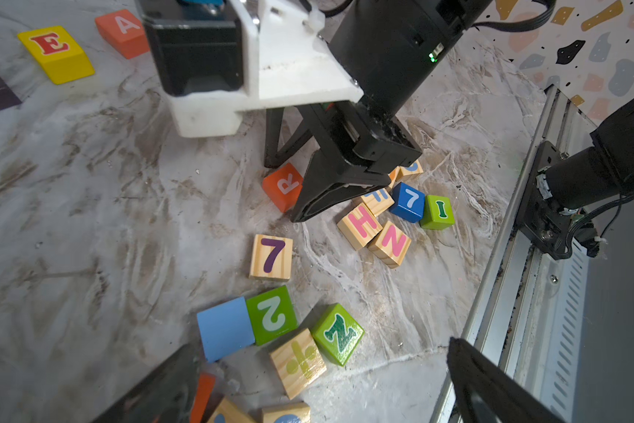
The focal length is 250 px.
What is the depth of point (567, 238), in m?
0.324
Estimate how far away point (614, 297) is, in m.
0.335
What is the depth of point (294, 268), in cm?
20.4
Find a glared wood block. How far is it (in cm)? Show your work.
Location: (339, 332)
Opposite edges: (321, 317), (354, 350)
Size in pixels = sqrt((354 - 321)^2 + (350 - 317)^2) = 47 px
True size: about 3.1 cm
Distance = focal length * true size / size in pixels = 250 * 3.1 / 47 = 16.5 cm
